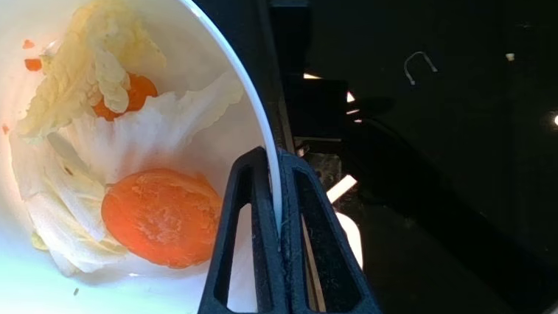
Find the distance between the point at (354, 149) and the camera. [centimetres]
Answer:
Approx. 22.9 centimetres.
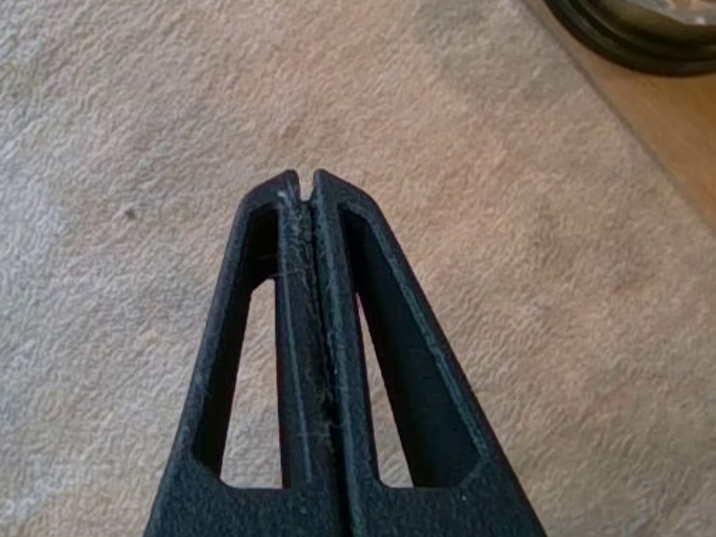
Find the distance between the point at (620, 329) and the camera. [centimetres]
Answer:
Approx. 70.7 centimetres.
